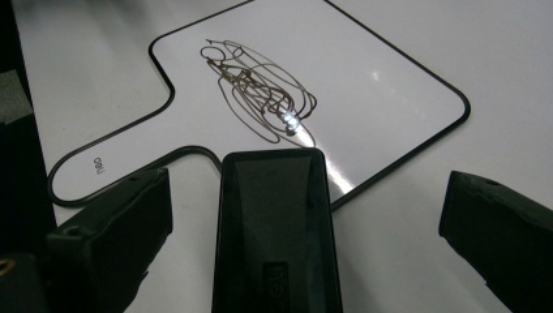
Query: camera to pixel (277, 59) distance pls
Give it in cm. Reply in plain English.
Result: Looking through the camera, pixel (277, 59) is about 21.9 centimeters away.
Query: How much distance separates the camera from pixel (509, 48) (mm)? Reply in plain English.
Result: From the lens, pixel (509, 48) is about 213 millimeters away.
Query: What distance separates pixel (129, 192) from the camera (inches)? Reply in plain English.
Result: The camera is separated from pixel (129, 192) by 2.8 inches.
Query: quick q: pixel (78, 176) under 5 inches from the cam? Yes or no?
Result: no
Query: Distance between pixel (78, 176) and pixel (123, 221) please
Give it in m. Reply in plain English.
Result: As the crow flies, pixel (78, 176) to pixel (123, 221) is 0.139 meters.
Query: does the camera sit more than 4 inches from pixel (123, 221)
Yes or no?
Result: no
